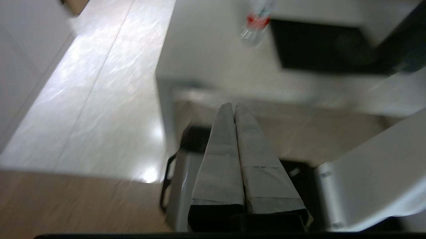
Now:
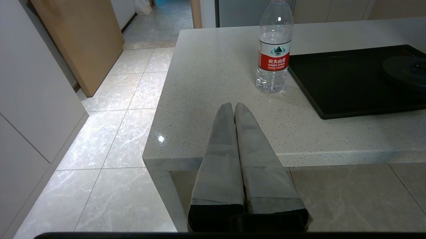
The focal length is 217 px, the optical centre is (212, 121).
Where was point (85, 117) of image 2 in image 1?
[72, 38]
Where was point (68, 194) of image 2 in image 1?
[59, 107]
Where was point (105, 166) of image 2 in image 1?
[94, 88]
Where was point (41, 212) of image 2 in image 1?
[36, 120]
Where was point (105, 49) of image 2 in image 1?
out of view
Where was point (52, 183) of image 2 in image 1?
[43, 96]
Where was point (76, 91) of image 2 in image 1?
[60, 7]
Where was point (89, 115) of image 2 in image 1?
[75, 36]
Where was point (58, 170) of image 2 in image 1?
[48, 85]
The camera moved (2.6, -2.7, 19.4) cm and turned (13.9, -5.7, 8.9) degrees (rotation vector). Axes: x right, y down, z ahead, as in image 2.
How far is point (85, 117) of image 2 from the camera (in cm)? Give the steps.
Same point in image 1: (72, 38)
Lens distortion: small
Corrected for the turn = (72, 38) rotated by (-13.9, 5.7, -8.9) degrees = (100, 115)
Shift in x = 100 - 85 = 15 px
Pixels from centre = 100 - 212 = -112 px
Depth = (focal length × move right - pixels from centre × move ahead) / shift = (217 × 2.6 - (-112) × 19.4) / 15 = (564.2 - (-2172.8)) / 15 = 2737 / 15 = 182.5 cm
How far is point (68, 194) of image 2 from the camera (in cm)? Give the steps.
Same point in image 1: (59, 107)
Lens distortion: small
Corrected for the turn = (59, 107) rotated by (-13.9, 5.7, -8.9) degrees = (90, 181)
Shift in x = 90 - 68 = 22 px
Pixels from centre = 90 - 212 = -122 px
Depth = (focal length × move right - pixels from centre × move ahead) / shift = (217 × 2.6 - (-122) × 19.4) / 22 = (564.2 - (-2366.8)) / 22 = 2931 / 22 = 133.2 cm
